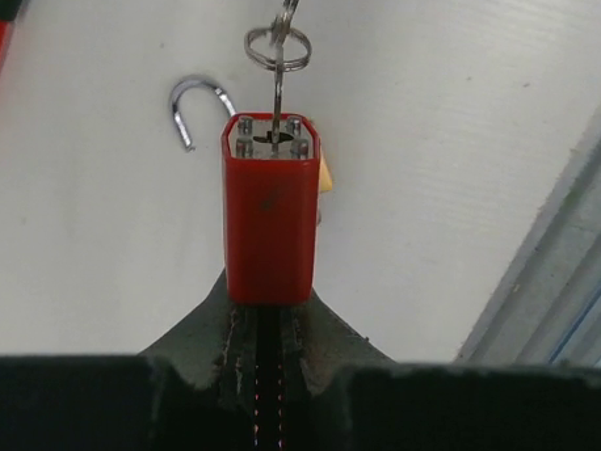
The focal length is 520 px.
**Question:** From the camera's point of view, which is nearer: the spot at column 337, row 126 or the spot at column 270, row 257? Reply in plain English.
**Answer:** Of the spot at column 337, row 126 and the spot at column 270, row 257, the shallower in depth is the spot at column 270, row 257.

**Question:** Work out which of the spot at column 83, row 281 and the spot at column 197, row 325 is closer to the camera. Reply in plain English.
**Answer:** When the spot at column 83, row 281 and the spot at column 197, row 325 are compared by distance to the camera, the closer is the spot at column 197, row 325.

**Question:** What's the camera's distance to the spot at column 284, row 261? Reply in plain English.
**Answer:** The distance from the camera to the spot at column 284, row 261 is 3.9 inches.

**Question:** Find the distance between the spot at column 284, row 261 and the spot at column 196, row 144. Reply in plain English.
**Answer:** The estimated distance from the spot at column 196, row 144 to the spot at column 284, row 261 is 8.2 inches.

